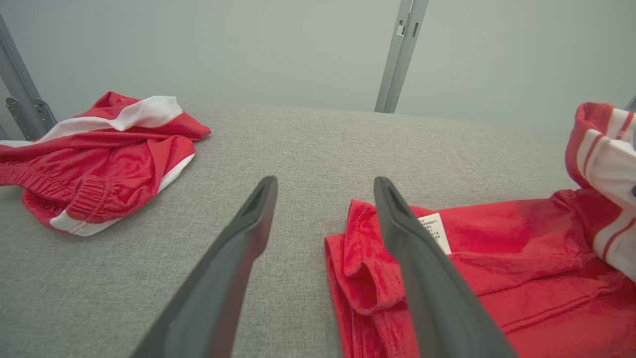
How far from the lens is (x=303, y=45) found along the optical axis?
631mm

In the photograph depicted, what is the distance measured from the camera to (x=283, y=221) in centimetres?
21.4

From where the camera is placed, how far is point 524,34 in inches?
26.26

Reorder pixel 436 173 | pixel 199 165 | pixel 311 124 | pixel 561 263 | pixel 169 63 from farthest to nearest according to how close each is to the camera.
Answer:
pixel 169 63
pixel 311 124
pixel 436 173
pixel 199 165
pixel 561 263

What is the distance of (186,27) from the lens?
0.573 m

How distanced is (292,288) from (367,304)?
0.054m

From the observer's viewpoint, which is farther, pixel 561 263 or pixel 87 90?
pixel 87 90

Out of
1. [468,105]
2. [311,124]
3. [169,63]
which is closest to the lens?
[311,124]

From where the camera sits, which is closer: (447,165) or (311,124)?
(447,165)

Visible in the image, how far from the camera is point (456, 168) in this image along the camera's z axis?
0.305 meters

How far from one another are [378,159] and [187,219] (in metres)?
0.219

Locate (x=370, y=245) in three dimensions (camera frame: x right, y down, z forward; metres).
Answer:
(0.038, 0.049, 0.181)

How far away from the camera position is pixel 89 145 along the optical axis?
0.750 feet

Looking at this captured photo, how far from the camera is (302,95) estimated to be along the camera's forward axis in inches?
28.15

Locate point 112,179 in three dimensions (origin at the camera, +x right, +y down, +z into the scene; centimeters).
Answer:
(-19.2, 0.0, 22.0)

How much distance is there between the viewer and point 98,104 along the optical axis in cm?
28.3

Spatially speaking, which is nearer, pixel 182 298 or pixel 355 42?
pixel 182 298

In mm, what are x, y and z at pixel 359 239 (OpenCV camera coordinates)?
(31, 45, 183)

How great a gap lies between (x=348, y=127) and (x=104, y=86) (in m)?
0.697

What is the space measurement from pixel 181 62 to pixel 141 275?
0.631 metres

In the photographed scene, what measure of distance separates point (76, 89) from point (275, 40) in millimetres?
556

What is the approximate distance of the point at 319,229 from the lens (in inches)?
8.33

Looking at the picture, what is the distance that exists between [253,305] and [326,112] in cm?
33.1
